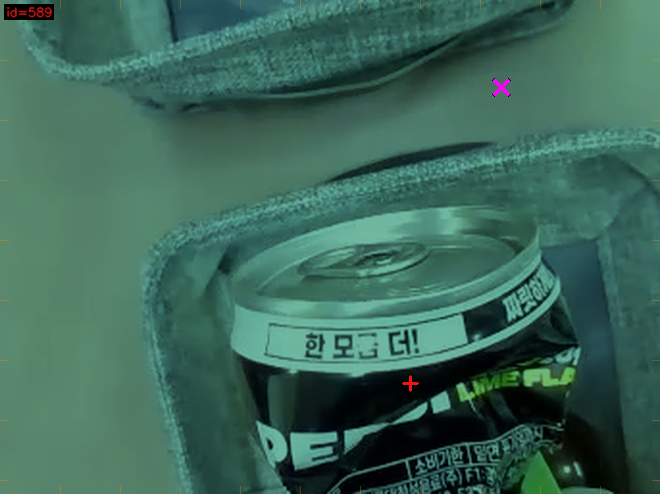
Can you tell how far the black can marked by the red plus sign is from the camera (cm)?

9.9 cm from the camera.

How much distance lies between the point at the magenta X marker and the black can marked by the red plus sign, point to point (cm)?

I'd say 23.8 cm.

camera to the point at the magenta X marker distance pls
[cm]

It's 30.8 cm away.

